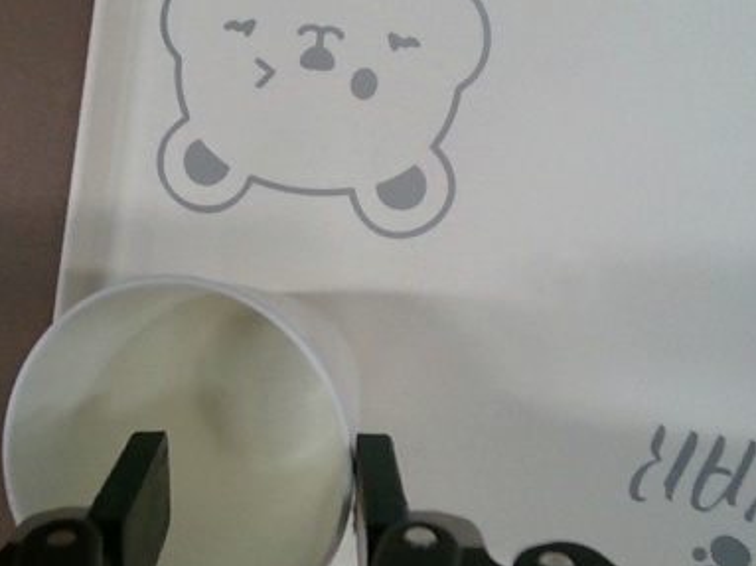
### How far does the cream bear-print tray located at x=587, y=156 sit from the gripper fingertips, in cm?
The gap from the gripper tips to the cream bear-print tray located at x=587, y=156 is around 13.9 centimetres.

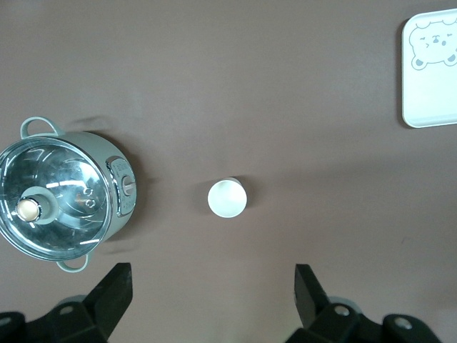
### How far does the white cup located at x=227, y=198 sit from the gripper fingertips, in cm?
The gap from the gripper tips to the white cup located at x=227, y=198 is around 39.3 centimetres.

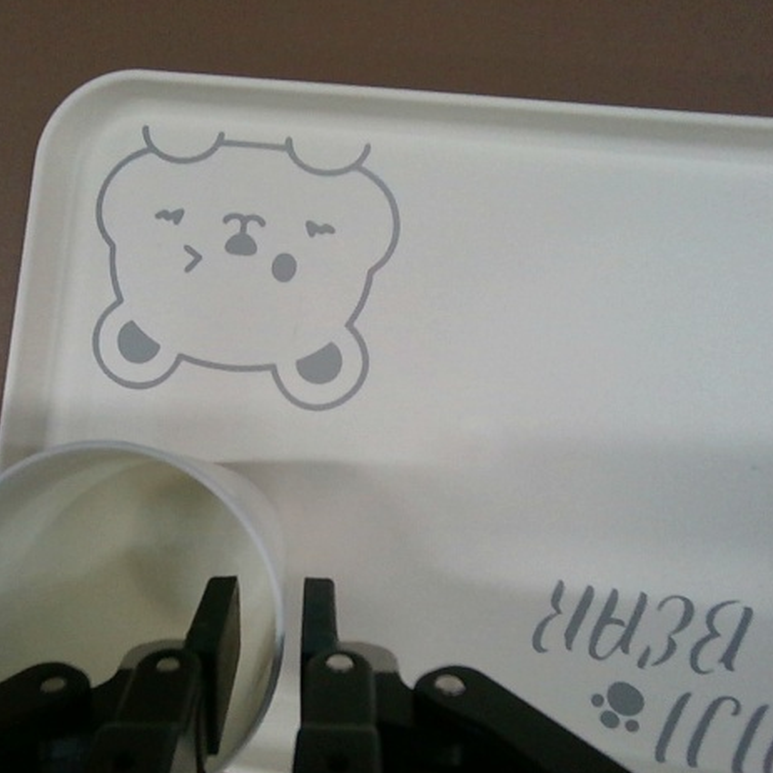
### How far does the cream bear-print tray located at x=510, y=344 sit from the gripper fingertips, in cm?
The gap from the gripper tips to the cream bear-print tray located at x=510, y=344 is around 11.8 centimetres.

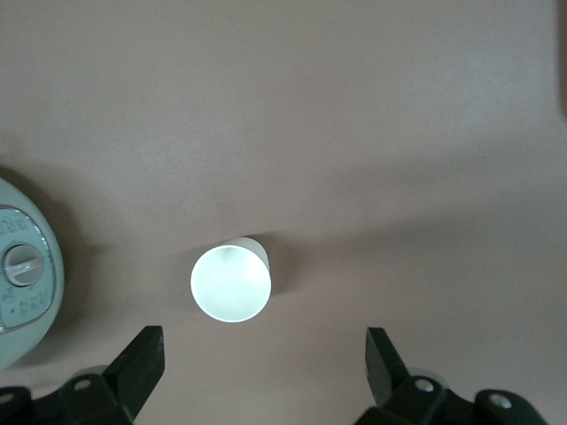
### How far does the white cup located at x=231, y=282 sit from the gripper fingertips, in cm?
The gap from the gripper tips to the white cup located at x=231, y=282 is around 25.0 centimetres.

